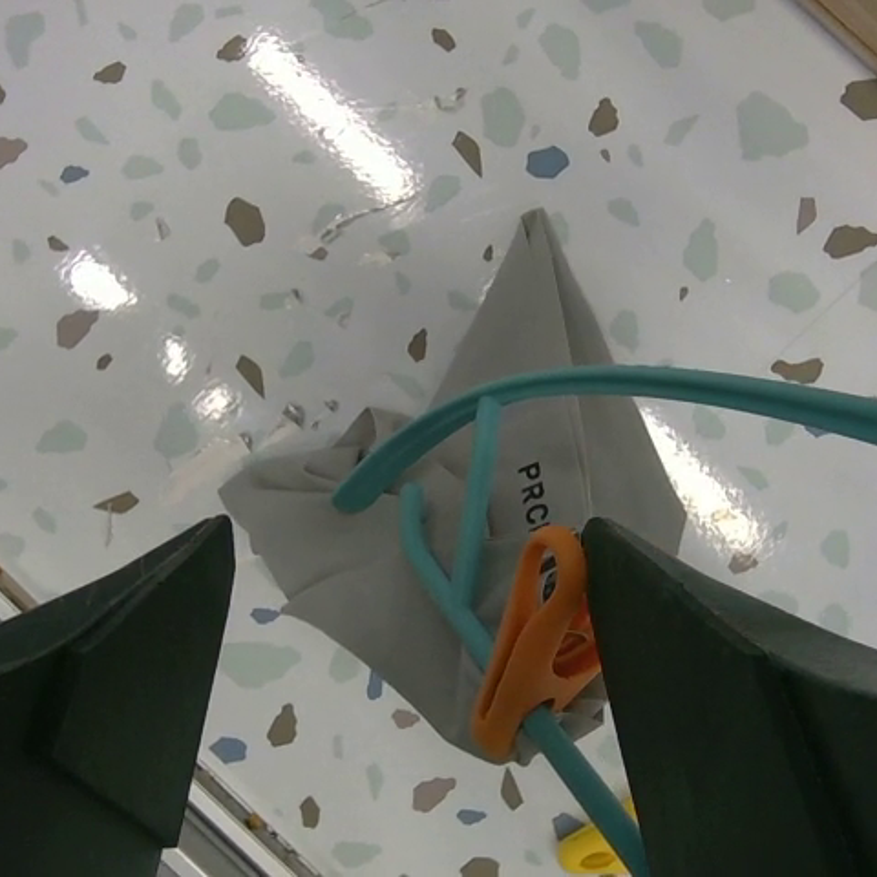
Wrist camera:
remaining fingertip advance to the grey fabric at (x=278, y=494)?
Approx. 8.6 centimeters.
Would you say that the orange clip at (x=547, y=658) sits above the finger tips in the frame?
No.
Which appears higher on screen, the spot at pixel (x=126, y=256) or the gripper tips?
In the photo, the spot at pixel (x=126, y=256) appears higher than the gripper tips.
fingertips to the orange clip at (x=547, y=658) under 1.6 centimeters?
No
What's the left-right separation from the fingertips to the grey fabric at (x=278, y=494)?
Looks like 5.1 centimeters to the left.
